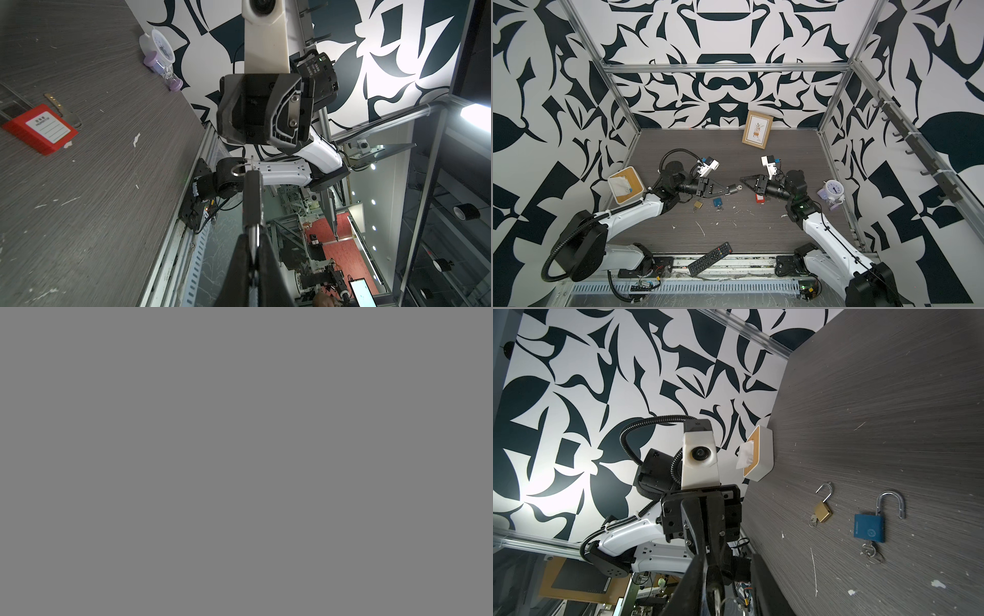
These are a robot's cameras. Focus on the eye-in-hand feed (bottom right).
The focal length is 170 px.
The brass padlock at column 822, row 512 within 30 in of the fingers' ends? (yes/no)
Yes.

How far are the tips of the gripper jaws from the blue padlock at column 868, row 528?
268 mm.

